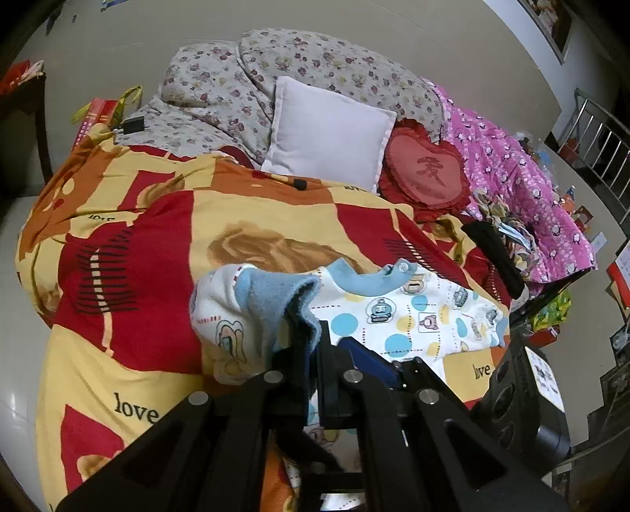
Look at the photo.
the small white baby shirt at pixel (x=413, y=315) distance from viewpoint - 12 inches
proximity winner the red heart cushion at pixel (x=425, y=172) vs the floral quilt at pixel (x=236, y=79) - the floral quilt
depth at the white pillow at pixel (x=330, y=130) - 24 inches
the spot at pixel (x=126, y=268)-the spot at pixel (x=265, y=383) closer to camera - the spot at pixel (x=265, y=383)
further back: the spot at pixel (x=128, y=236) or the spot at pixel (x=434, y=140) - the spot at pixel (x=434, y=140)
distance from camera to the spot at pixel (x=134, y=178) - 14 inches
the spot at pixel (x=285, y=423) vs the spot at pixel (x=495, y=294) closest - the spot at pixel (x=285, y=423)
